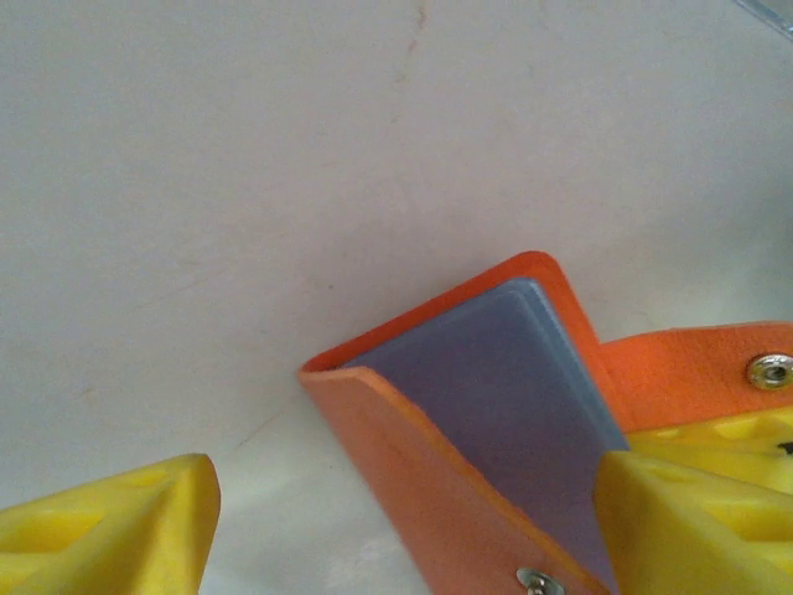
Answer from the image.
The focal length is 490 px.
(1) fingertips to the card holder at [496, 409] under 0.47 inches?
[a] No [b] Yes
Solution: a
